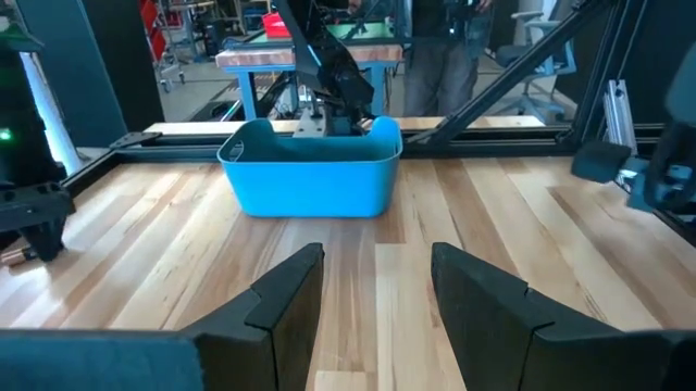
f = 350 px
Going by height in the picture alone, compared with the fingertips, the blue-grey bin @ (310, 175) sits higher.
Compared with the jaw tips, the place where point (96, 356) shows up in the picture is lower.
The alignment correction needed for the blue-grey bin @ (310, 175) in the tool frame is 0.05 m to the left and 0.05 m down.
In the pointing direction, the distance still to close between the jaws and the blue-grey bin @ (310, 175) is 0.26 m.
